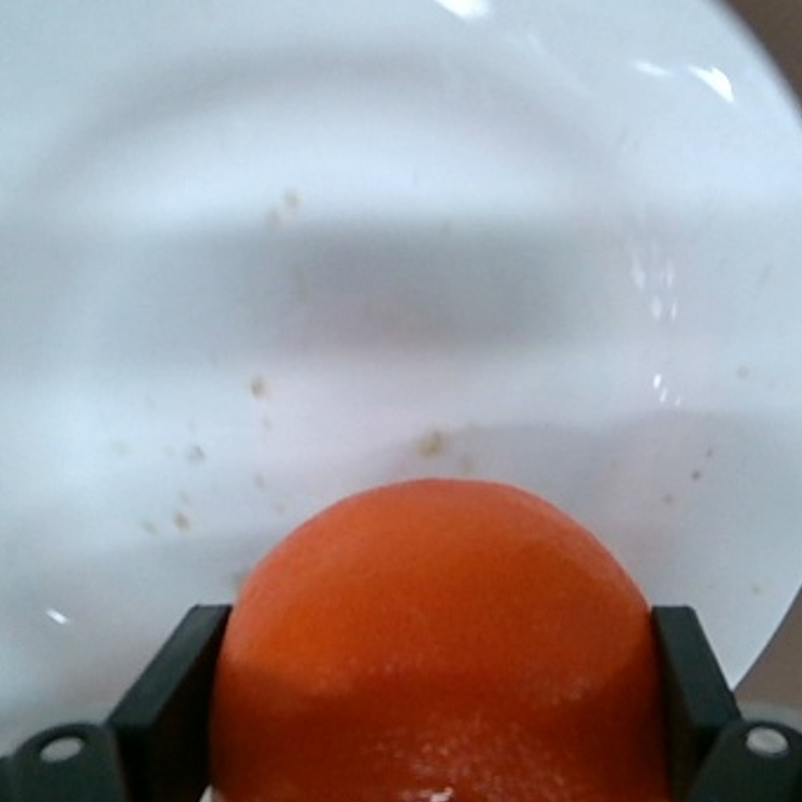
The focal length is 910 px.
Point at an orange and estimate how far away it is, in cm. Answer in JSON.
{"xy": [436, 685], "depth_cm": 12.5}
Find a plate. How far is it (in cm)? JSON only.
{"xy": [238, 179], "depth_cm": 18.5}
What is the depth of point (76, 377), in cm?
18.6
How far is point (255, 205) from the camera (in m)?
0.188
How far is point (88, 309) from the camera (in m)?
0.183
